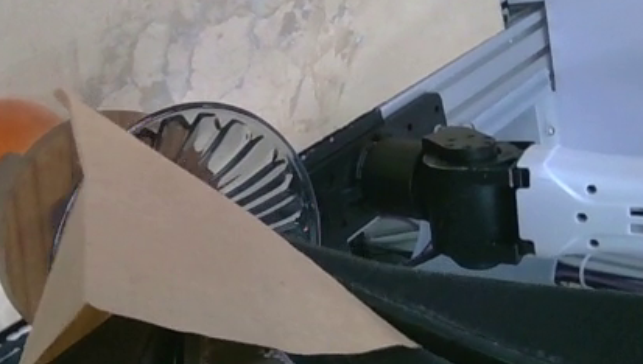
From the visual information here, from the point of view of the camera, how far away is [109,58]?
39.8 cm

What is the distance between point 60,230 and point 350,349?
15.6 cm

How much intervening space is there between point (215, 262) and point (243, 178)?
150 mm

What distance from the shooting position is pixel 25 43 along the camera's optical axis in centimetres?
35.9

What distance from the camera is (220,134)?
0.232 metres

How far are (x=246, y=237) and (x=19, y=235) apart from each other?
0.159 m

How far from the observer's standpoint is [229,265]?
0.102m

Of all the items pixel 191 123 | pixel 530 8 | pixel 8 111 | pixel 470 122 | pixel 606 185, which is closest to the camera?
pixel 191 123

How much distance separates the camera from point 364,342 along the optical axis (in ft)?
0.345

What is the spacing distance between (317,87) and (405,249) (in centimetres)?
16.1

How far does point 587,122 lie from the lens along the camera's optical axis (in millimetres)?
760

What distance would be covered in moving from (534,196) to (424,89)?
0.188m

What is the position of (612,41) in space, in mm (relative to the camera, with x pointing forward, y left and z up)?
(701, -283, 140)

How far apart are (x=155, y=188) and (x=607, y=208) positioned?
1.303ft

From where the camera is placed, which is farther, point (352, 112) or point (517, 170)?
point (352, 112)

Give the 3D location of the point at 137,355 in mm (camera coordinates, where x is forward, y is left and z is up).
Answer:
(88, 25, -23)

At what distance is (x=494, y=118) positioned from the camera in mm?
691

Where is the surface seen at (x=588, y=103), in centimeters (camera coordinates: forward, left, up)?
(75.0, -27.8, 8.4)

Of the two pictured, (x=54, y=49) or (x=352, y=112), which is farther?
(x=352, y=112)

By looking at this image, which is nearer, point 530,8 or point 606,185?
point 606,185

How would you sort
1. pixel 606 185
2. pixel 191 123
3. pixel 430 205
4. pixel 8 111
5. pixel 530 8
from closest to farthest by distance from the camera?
pixel 191 123 < pixel 8 111 < pixel 606 185 < pixel 430 205 < pixel 530 8

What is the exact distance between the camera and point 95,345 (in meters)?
0.091

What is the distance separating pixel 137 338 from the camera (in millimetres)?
94
